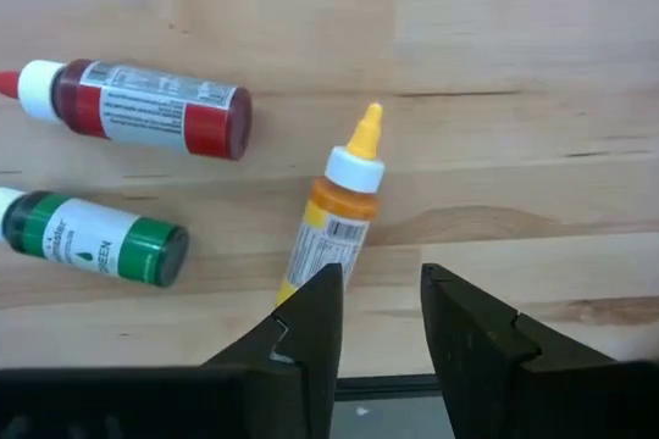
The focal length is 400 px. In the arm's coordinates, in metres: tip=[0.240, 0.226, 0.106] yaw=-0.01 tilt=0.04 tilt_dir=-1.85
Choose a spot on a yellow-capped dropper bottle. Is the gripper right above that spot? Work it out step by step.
Yellow-capped dropper bottle: pixel (333, 220)
Where the gripper would land: (376, 185)
Gap right in the image ≈ -0.020 m
Gap up in the image ≈ -0.015 m
Image right, in the arm's axes = (cos(yaw), sin(yaw)) = (cos(-0.01), sin(-0.01)) = (1.000, -0.010)
Image up, in the arm's axes = (-sin(yaw), cos(yaw)) = (0.010, 1.000)
Move = gap right × image right + gap up × image up = -0.020 × (1.000, -0.010) + (-0.015) × (0.010, 1.000) = (-0.020, -0.015) m
Goal = tip + move = (0.240, 0.226) + (-0.020, -0.015) = (0.220, 0.211) m
Length of the move = √((-0.020)² + (-0.015)²) = 0.025 m
Lined up (within 0.02 m)? 0.025 ≥ 0.02, so no
